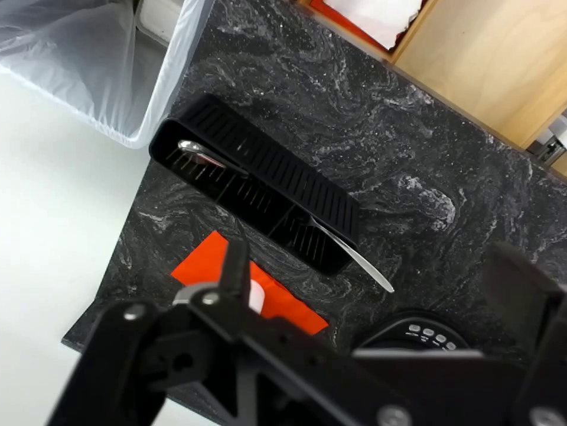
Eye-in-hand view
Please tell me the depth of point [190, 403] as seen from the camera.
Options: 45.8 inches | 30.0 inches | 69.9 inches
30.0 inches

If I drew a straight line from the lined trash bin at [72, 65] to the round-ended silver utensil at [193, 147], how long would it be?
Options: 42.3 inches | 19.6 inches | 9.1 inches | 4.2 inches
19.6 inches

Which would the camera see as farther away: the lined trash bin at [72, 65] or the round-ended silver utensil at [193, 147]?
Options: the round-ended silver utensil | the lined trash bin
the lined trash bin

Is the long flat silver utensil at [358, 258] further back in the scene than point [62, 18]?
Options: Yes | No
No

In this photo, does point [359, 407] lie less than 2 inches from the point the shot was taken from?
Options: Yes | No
No

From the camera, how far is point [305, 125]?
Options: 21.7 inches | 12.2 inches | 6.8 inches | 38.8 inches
21.7 inches

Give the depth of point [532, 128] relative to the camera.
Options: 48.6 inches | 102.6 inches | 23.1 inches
23.1 inches

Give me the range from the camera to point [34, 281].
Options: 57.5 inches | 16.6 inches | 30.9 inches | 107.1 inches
30.9 inches

